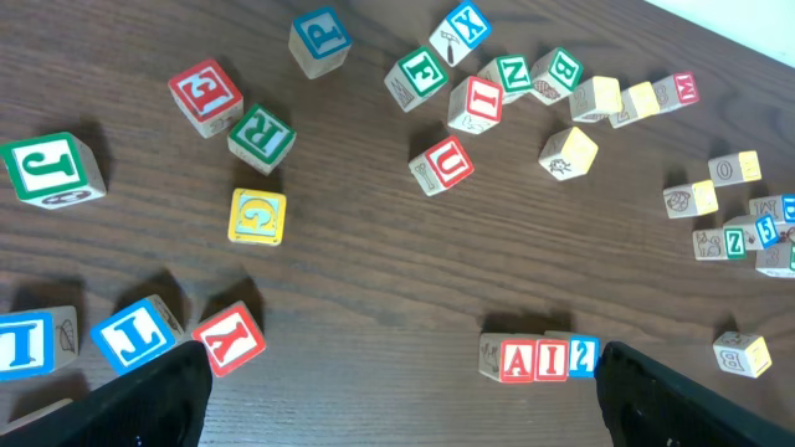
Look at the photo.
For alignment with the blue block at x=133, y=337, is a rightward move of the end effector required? No
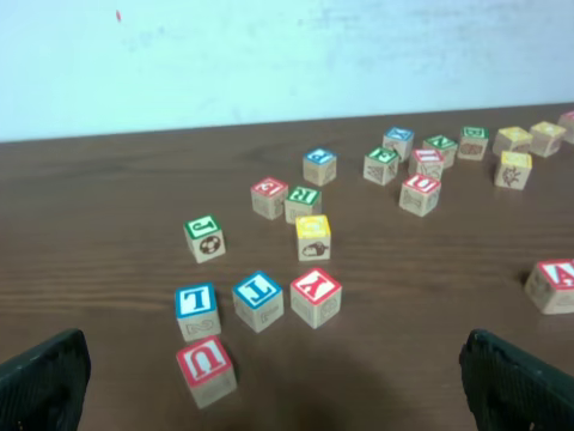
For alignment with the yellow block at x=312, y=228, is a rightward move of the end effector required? Yes
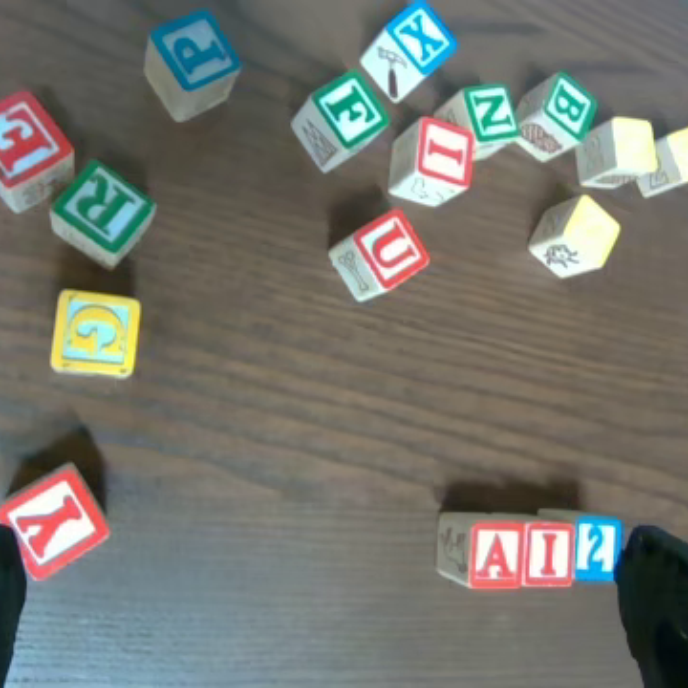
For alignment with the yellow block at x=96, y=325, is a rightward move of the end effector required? No
